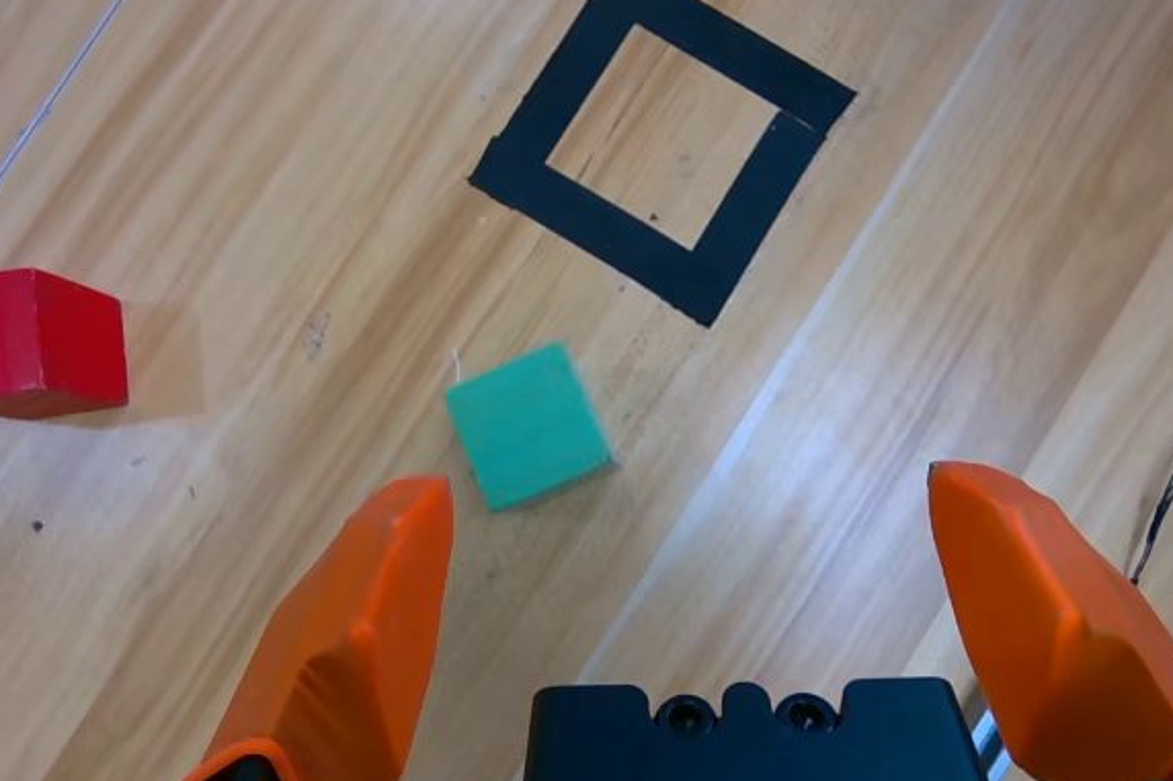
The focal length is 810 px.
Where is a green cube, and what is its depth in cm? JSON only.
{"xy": [523, 417], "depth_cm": 24.4}
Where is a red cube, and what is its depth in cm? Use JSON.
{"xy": [54, 329], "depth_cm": 25.9}
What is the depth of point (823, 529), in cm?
27.8
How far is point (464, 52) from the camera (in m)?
0.296
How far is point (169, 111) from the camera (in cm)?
29.9
